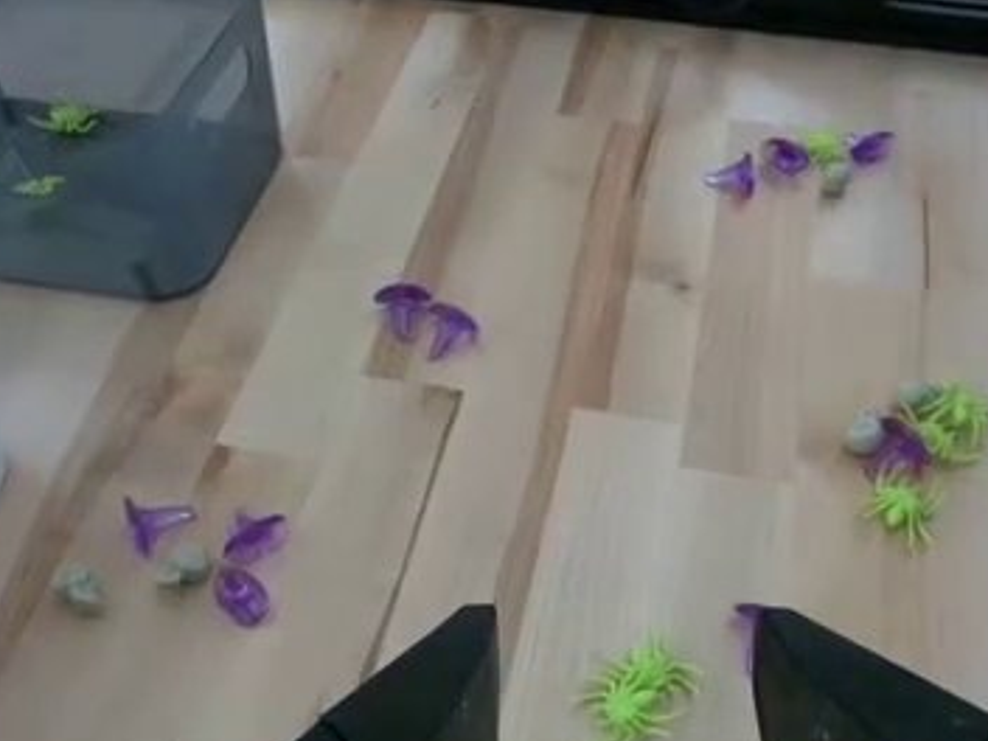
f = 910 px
1. Reading across the image the way English is read, which one comes earlier, the green spider at 905,503 or the lime-green spider at 630,694?
the lime-green spider
2. Reading the image line by line, starting at the top like a page of text, which of the lime-green spider at 630,694 or the green spider at 905,503 comes later?
the lime-green spider
3. Which way, left or right, would I slide the gripper in a photo edit to move it away from the green spider at 905,503?
left
